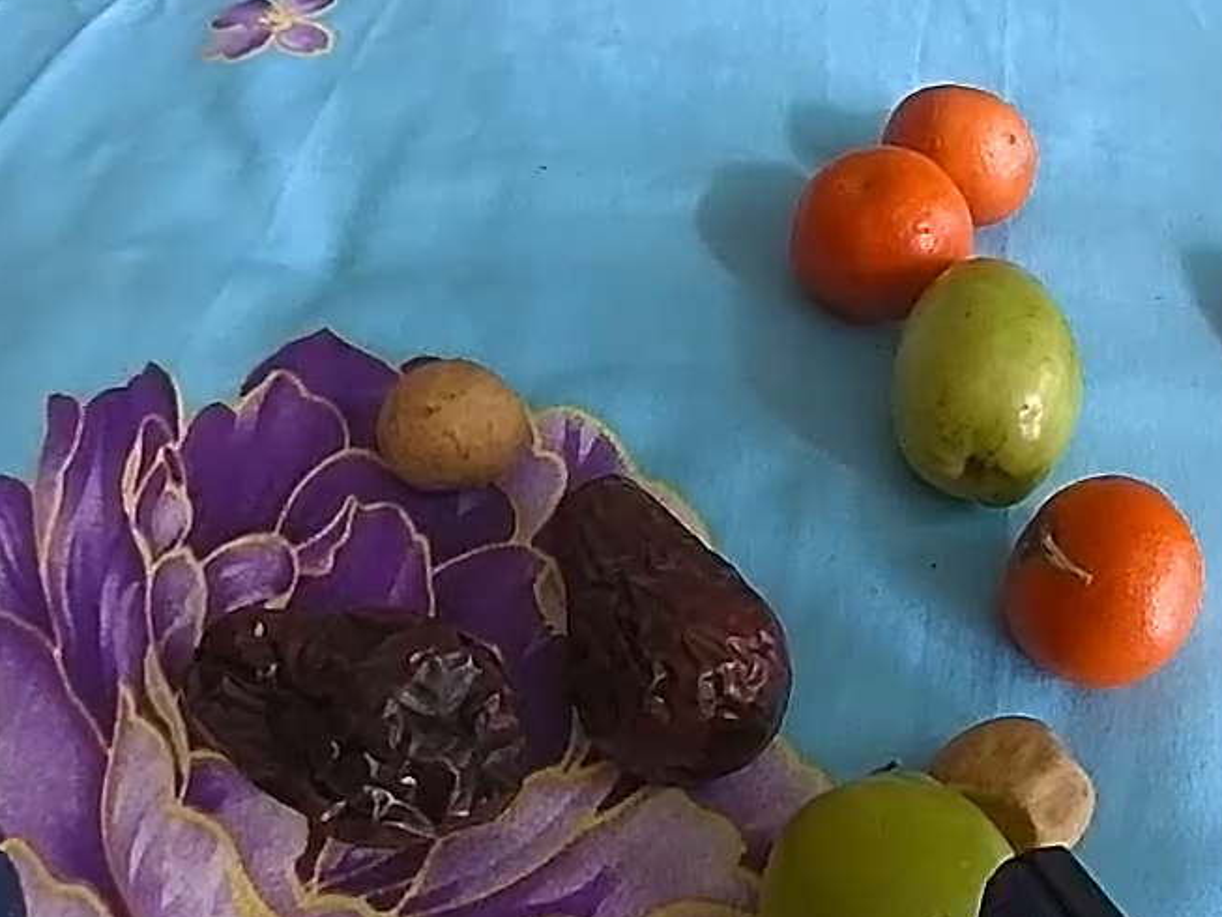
the dark wrinkled date at pixel (674,648) width estimate: 31 millimeters
the dark wrinkled date at pixel (674,648) depth estimate: 164 millimeters
